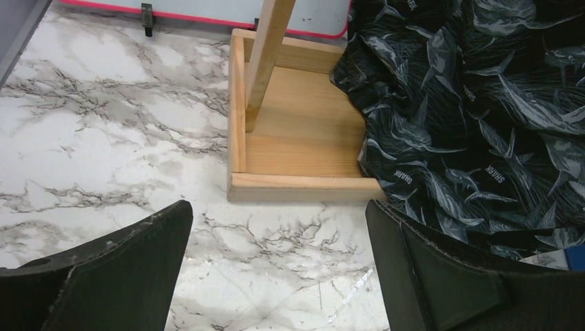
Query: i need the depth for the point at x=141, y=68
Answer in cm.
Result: That's 40.4 cm.
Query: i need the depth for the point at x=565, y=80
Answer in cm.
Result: Its depth is about 27.9 cm.
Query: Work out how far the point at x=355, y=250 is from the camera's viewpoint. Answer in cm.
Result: About 38.7 cm.
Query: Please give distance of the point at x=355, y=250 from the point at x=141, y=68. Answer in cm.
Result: Estimated: 37.9 cm.
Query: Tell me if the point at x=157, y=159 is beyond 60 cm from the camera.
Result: no
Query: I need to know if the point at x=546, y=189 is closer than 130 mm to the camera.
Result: no
